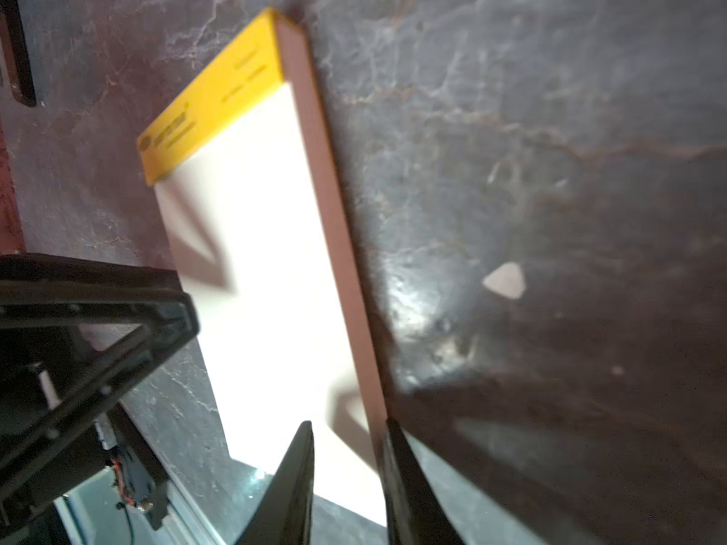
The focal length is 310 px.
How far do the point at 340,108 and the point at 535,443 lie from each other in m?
0.101

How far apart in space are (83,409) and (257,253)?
70 mm

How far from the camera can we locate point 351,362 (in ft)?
0.298

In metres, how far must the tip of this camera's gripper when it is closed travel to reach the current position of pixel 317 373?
0.021

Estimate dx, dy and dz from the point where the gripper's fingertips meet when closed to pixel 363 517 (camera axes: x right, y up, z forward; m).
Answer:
(0.005, -0.042, 0.028)

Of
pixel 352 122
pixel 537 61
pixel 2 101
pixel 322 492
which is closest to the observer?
pixel 537 61

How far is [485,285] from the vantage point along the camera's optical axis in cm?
8.0

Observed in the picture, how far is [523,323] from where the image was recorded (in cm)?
7.7

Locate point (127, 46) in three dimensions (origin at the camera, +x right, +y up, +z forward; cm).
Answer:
(-11.9, 10.6, 14.3)

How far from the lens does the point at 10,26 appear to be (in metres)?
0.211

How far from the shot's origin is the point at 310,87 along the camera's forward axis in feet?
0.286

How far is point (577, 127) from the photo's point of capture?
0.064 metres

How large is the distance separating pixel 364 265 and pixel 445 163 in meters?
0.037

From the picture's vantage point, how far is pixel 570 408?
76 mm

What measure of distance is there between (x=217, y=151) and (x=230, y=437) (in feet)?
0.410

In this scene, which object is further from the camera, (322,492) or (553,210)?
(322,492)

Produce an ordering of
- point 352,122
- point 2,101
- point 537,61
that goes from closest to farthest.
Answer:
1. point 537,61
2. point 352,122
3. point 2,101

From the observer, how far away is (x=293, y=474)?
72 millimetres

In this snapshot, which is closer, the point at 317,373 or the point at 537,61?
the point at 537,61

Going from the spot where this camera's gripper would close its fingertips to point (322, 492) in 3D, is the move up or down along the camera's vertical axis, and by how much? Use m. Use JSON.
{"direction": "down", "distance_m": 0.026}

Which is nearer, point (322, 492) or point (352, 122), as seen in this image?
point (352, 122)

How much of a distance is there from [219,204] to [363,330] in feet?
0.215

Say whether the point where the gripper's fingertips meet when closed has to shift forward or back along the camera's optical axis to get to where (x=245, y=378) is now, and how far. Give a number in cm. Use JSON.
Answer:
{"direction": "forward", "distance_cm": 2.9}

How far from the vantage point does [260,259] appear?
0.332 feet

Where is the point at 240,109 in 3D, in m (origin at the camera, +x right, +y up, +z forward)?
(-0.037, 0.046, 0.088)

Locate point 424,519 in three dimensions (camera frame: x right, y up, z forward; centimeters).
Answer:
(1.2, -4.5, 6.2)

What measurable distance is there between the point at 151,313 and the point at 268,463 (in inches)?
3.15
